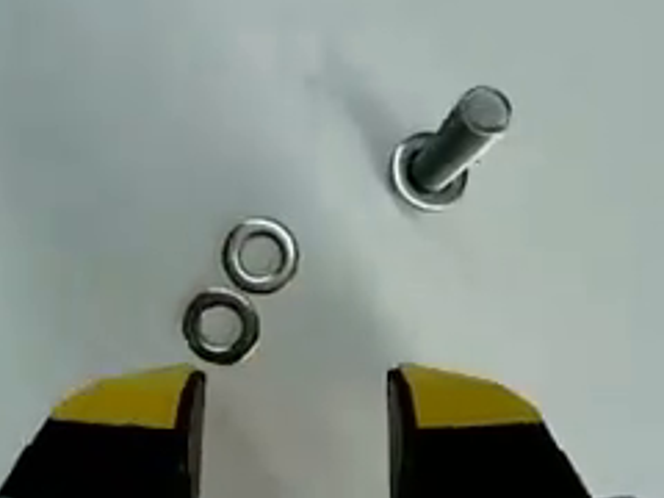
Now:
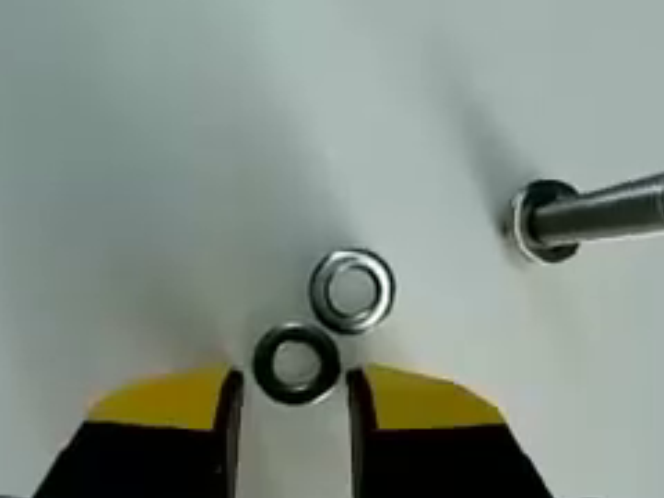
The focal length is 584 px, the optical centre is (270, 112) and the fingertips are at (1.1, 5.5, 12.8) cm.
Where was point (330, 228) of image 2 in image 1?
[235, 206]
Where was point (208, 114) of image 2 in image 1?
[125, 126]
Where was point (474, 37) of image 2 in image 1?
[346, 19]
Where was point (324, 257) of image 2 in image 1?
[231, 231]
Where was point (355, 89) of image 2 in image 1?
[244, 83]
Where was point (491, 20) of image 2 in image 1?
[361, 1]
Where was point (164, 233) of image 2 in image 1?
[101, 232]
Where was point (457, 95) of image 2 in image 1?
[342, 72]
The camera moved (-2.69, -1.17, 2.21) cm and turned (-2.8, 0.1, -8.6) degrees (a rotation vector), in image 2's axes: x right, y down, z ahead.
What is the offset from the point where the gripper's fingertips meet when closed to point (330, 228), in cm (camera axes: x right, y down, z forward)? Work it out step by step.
Same point in image 1: (235, 206)
Lens distortion: small
Corrected for the turn = (235, 206) rotated by (2.8, -0.1, 8.6) degrees = (223, 171)
Disparity in x = 223 - 330 = -107 px
Pixels from centre = 223 - 270 = -47 px
Depth = (focal length * move right - pixels from centre * move ahead) / disparity = (584 * (-2.69) - (-47) * 2.21) / (-107) = (-1570.96 - (-103.87)) / (-107) = -1467.09 / (-107) = 13.7 cm
Right of the camera = (x - centre x) * depth / focal length = (330 - 270) * 13.7 / 584 = 1.4 cm
Down from the camera = (y - centre y) * depth / focal length = (228 - 112) * 13.7 / 584 = 2.7 cm
Offset = (right, down, depth) - fingertips = (1.4, 2.7, 13.7) - (1.1, 5.5, 12.8) = (0.3, -2.8, 0.9) cm
Between the fingers? no
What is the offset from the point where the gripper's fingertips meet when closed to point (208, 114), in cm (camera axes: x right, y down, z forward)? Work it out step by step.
Same point in image 1: (125, 126)
Lens distortion: small
Corrected for the turn = (125, 126) rotated by (2.8, -0.1, 8.6) degrees = (125, 76)
Disparity in x = 125 - 208 = -83 px
Pixels from centre = 125 - 270 = -145 px
Depth = (focal length * move right - pixels from centre * move ahead) / disparity = (584 * (-2.69) - (-145) * 2.21) / (-83) = (-1570.96 - (-320.45)) / (-83) = -1250.51 / (-83) = 15.1 cm
Right of the camera = (x - centre x) * depth / focal length = (208 - 270) * 15.1 / 584 = -1.6 cm
Down from the camera = (y - centre y) * depth / focal length = (114 - 112) * 15.1 / 584 = 0.1 cm
Offset = (right, down, depth) - fingertips = (-1.6, 0.1, 15.1) - (1.1, 5.5, 12.8) = (-2.7, -5.4, 2.3) cm
Between the fingers? no
